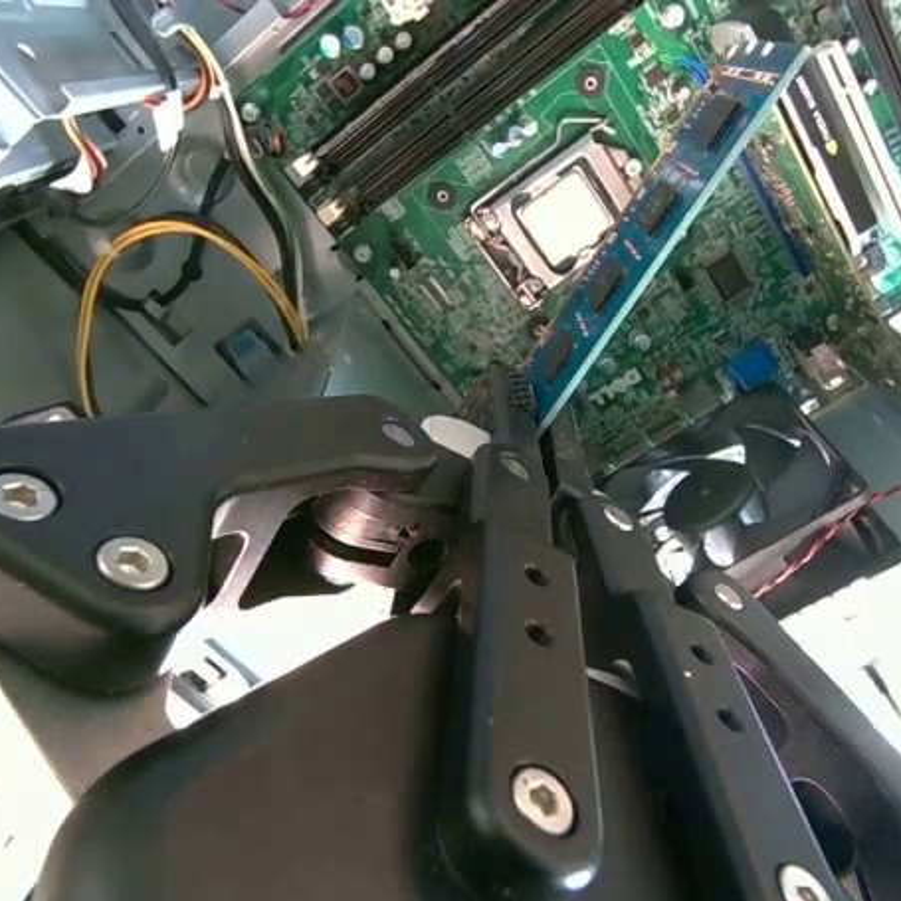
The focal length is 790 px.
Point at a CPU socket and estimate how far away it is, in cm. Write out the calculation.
Location: (537, 226)
Opposite edges: (493, 264), (629, 155)
Apparent size = √((629 - 493)² + (264 - 155)²) = 174 px
Actual size ≈ 7.2 cm
Depth = focal length × actual size / apparent size = 790 × 7.2 / 174 = 32.7 cm
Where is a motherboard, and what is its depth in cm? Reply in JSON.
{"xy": [472, 143], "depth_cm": 32.5}
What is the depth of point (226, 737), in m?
0.068
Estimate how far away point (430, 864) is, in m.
0.065
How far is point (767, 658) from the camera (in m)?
0.109
